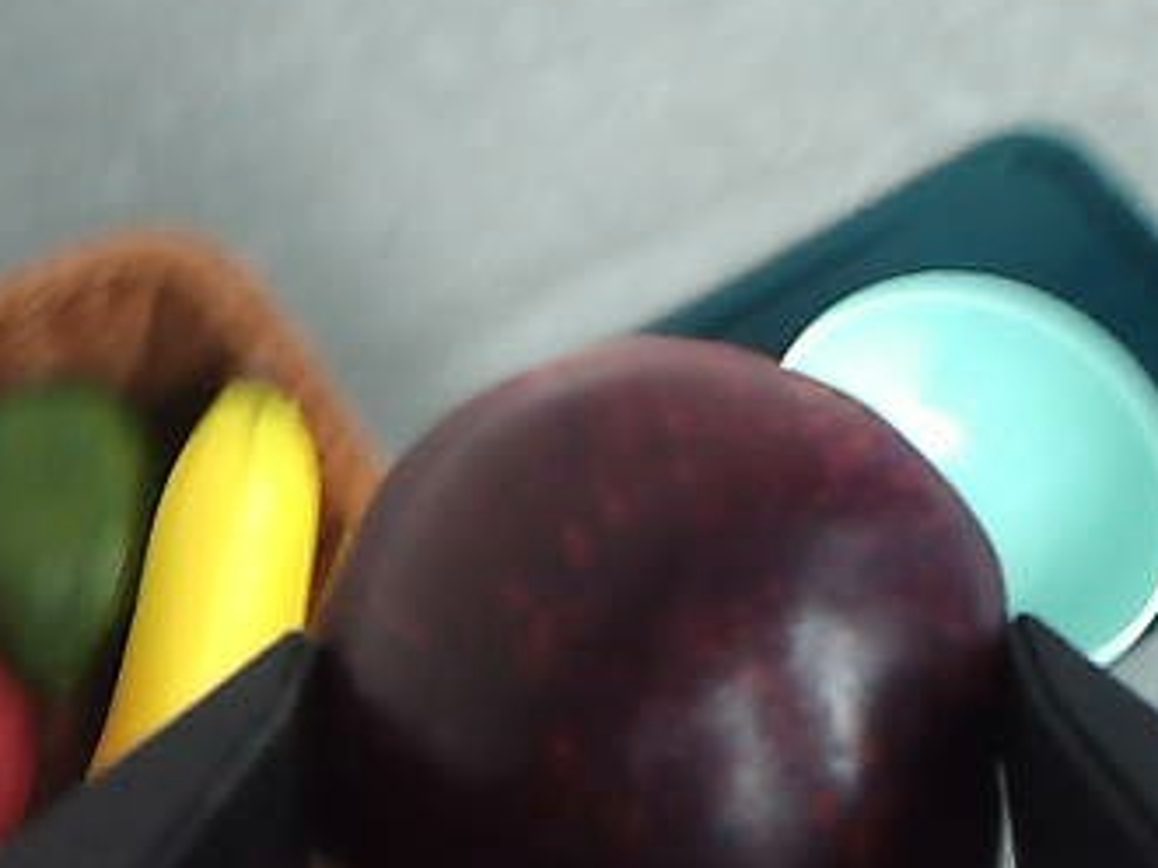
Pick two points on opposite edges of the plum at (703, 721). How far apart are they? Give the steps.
Actual span ≈ 4.8 cm
Edge pixels: (316, 721), (991, 721)
Span in the image = 991 - 316 = 675 px
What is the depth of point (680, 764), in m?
0.101
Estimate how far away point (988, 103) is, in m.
0.573
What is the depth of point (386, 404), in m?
0.488
